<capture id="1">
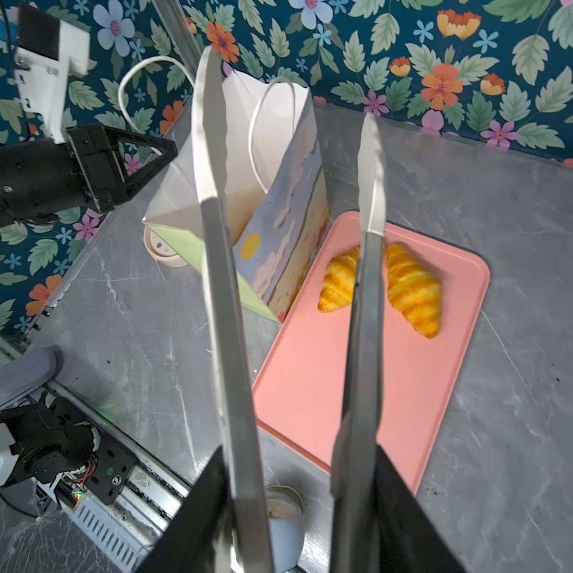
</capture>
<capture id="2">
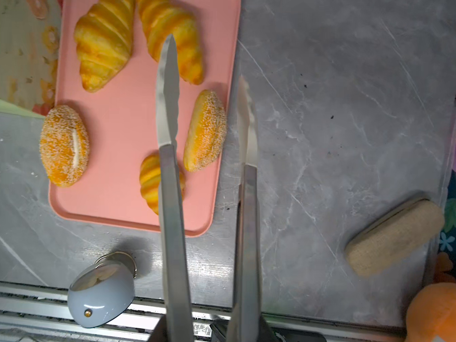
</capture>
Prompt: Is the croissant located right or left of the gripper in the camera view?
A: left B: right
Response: A

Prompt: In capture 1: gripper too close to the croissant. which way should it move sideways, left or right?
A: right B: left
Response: B

